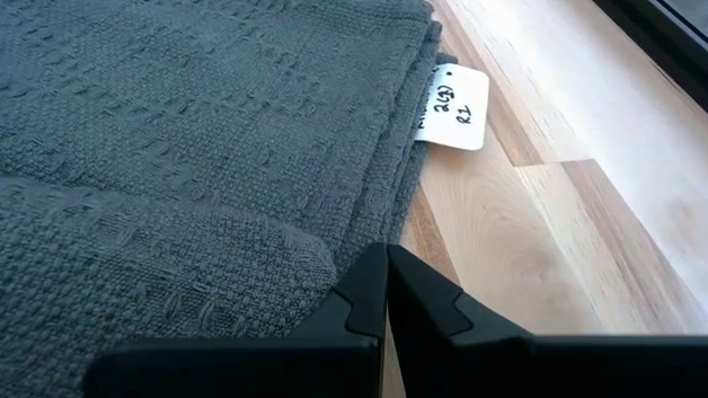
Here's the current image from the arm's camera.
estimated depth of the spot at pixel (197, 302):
0.09 m.
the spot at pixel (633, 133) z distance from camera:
0.18 m.
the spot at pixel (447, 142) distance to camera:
0.14 m.
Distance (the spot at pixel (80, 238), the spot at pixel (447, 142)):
0.12 m.
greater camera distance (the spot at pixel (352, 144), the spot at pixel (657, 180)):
The spot at pixel (657, 180).
